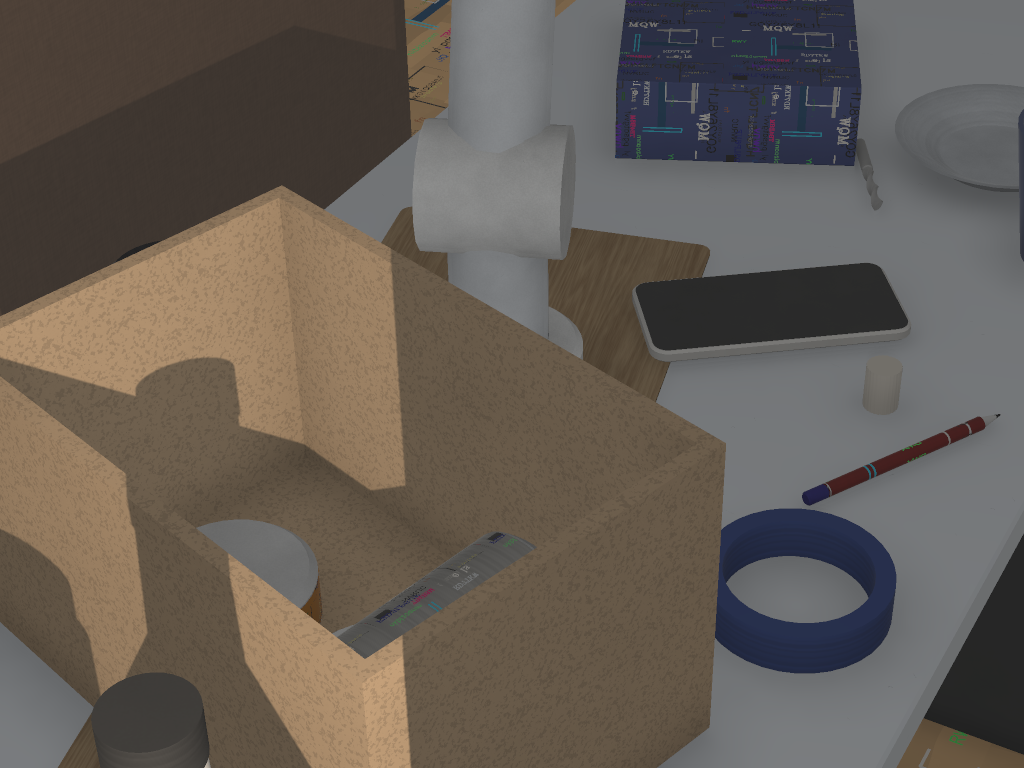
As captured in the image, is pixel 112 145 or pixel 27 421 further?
pixel 112 145

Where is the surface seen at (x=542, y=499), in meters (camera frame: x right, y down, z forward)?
(0.014, 0.055, 0.944)

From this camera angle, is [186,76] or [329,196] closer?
[186,76]

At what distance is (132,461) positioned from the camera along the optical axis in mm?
1011

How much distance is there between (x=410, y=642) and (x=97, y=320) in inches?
11.55

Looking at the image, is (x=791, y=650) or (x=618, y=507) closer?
(x=618, y=507)

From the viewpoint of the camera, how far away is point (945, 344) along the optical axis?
118.6 centimetres

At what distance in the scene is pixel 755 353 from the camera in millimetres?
1178

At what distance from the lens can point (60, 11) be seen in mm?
1578

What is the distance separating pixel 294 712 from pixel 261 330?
0.986 ft

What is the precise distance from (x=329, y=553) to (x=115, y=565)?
0.197 m

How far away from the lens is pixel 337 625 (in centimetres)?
99.4

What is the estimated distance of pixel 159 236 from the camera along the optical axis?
1.782 meters

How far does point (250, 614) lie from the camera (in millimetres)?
774

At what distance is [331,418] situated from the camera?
106.2cm

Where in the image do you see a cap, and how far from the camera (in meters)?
(882, 385), 1.120 meters

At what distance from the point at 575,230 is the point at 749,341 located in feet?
0.561

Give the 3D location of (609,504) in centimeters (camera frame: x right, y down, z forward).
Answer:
(3.9, 4.9, 80.6)
